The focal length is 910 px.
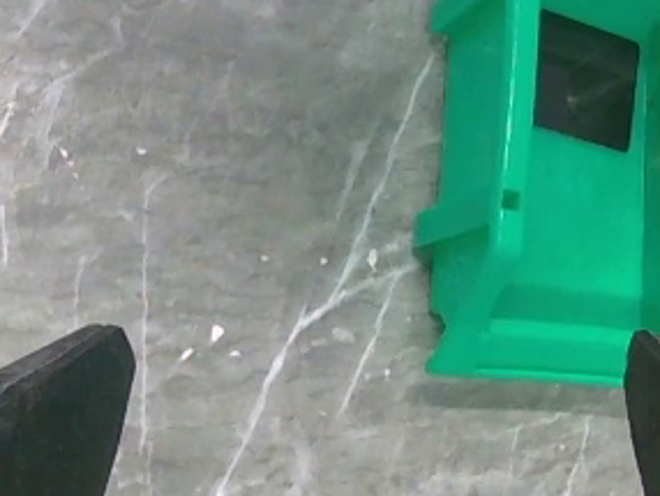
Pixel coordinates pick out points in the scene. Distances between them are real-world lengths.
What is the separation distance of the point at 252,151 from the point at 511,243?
0.115 m

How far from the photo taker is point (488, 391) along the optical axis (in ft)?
1.194

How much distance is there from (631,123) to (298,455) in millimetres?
206

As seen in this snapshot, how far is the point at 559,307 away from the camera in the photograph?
0.377 metres

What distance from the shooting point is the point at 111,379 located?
145mm

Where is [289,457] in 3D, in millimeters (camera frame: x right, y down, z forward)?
(-14, 78, 338)

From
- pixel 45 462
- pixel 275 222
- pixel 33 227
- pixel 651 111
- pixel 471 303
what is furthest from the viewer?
pixel 651 111

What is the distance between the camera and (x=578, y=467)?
37.1 cm

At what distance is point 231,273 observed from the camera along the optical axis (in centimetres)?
34.2

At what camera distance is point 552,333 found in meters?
0.326

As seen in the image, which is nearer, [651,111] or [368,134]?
[368,134]

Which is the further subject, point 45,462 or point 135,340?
point 135,340

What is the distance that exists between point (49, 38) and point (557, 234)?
8.46 inches

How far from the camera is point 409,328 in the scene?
358mm

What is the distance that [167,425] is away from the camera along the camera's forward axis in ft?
1.074

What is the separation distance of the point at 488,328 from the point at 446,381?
0.050m

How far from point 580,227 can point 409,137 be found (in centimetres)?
8.5

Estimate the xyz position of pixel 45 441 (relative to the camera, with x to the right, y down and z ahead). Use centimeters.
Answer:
(-3.6, 2.5, 11.9)

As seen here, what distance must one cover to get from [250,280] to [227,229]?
2.1cm

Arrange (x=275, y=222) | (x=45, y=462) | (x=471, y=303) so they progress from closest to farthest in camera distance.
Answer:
(x=45, y=462), (x=471, y=303), (x=275, y=222)

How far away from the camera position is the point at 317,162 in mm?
357

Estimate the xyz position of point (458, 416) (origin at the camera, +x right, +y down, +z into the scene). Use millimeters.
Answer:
(51, 67, 359)

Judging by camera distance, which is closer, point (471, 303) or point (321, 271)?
point (471, 303)
